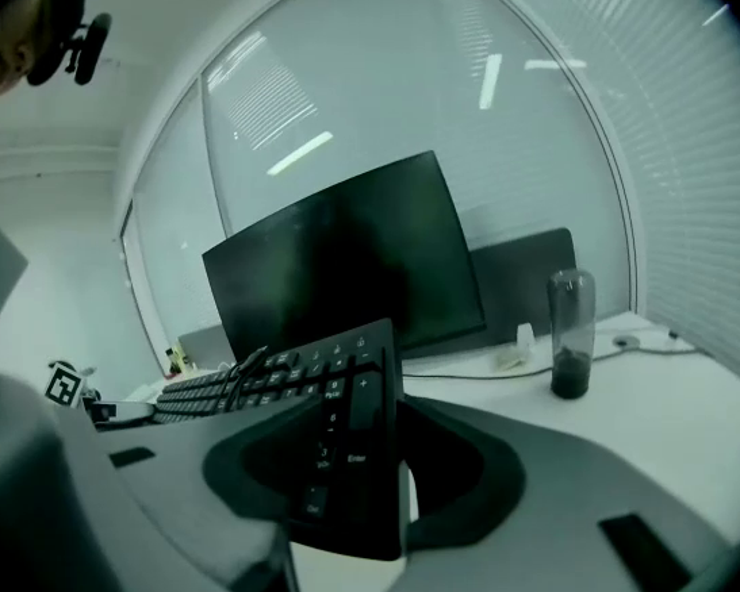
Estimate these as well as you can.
| the point at (279, 312) observed depth (inches) | 17.1 |
| the point at (428, 343) camera range (inches) | 15.3 |
| viewer distance to the point at (215, 225) (inches) | 28.6 |
| the point at (195, 288) vs the point at (425, 375) closest | point at (425, 375) |
| distance between the point at (428, 343) and the point at (215, 225) (inches) | 37.0 |
